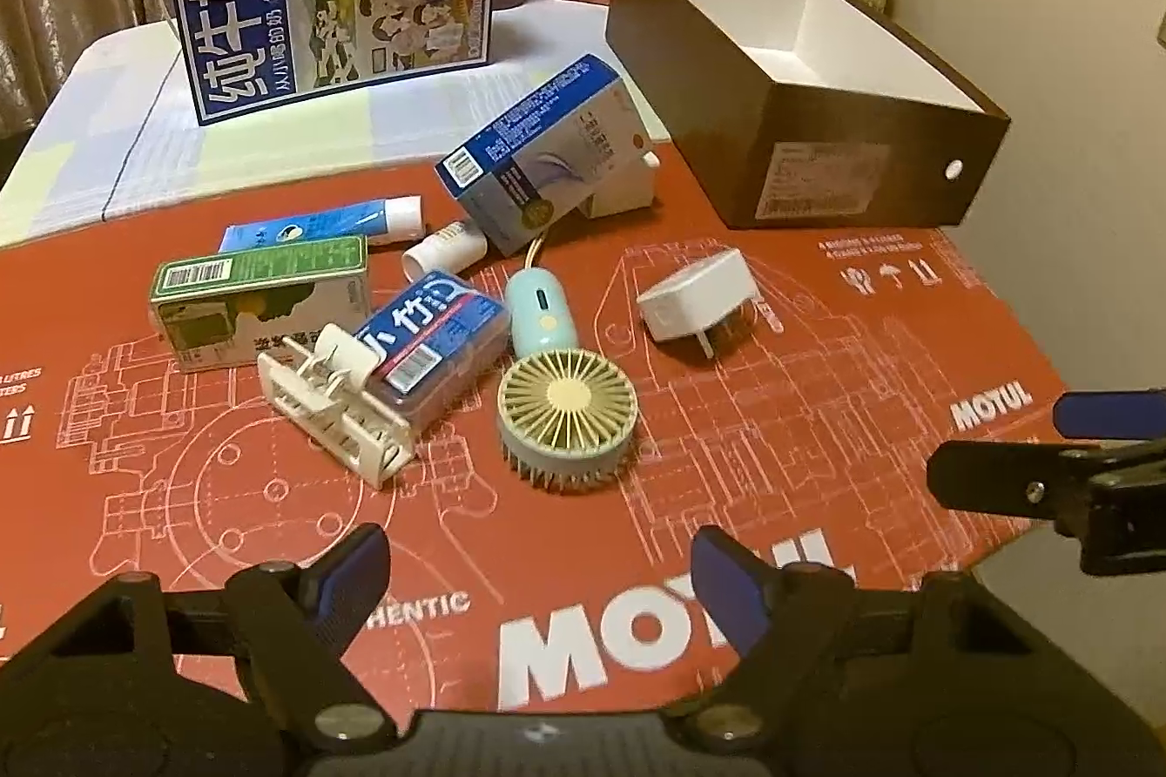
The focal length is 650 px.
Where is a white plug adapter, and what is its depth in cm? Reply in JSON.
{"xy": [699, 304], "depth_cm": 32.5}
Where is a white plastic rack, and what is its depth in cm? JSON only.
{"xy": [337, 408], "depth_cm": 27.1}
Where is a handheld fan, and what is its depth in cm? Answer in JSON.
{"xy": [563, 408], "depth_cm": 28.5}
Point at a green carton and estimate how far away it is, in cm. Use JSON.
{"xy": [258, 299], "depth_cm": 29.8}
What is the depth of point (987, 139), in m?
0.400
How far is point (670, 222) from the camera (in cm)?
43.6
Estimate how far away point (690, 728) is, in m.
0.060
